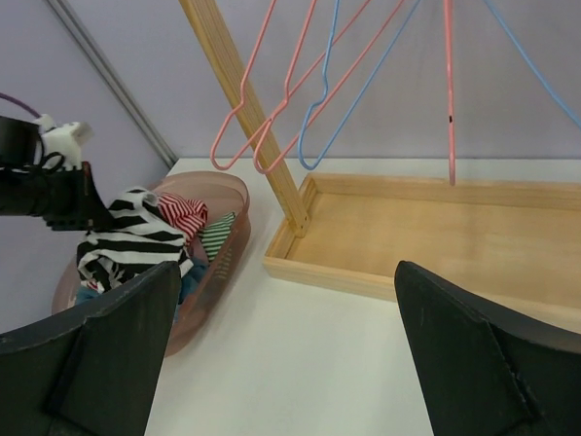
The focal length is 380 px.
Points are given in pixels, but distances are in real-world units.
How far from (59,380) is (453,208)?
0.708m

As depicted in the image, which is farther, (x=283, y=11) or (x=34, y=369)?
(x=283, y=11)

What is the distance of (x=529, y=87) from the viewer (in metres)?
0.615

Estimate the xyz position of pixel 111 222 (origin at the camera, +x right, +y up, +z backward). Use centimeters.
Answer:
(-27.3, -0.7, -57.9)

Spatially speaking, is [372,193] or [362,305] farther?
[372,193]

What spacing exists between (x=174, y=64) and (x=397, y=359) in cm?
75.8

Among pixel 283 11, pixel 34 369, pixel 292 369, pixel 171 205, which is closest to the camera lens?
pixel 34 369

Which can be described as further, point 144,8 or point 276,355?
point 144,8

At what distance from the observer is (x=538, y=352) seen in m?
0.064

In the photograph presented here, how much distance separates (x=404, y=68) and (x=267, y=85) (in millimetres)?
287

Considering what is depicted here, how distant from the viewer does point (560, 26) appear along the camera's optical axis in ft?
1.755

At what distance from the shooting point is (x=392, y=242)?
686mm

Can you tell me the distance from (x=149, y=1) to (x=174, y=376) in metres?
0.715

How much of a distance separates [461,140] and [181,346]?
0.653m

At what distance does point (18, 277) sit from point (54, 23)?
22.15 inches

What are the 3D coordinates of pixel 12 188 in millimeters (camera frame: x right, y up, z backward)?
(-322, 34, -436)

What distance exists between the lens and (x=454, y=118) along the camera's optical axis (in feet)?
2.330

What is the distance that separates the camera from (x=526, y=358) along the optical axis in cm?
6.7

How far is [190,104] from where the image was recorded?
0.942m

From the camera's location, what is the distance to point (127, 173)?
40.89 inches

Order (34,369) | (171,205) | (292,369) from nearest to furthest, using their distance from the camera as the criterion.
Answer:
(34,369) < (292,369) < (171,205)

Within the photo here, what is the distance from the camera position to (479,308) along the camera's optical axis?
0.305 feet

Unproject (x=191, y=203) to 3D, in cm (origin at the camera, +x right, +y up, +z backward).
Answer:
(-20.0, 2.8, -76.8)
